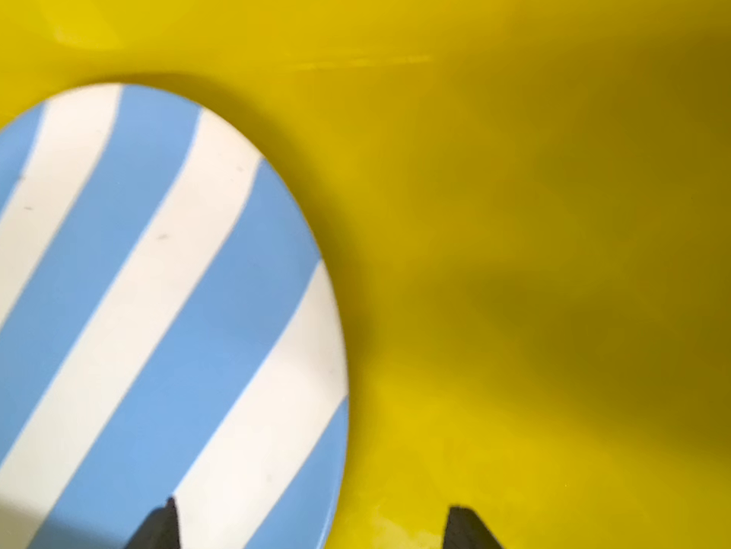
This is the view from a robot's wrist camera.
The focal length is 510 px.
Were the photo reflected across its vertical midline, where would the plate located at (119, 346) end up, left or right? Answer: Right
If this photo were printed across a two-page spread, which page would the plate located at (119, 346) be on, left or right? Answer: Left
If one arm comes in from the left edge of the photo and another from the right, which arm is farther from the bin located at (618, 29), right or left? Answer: Left
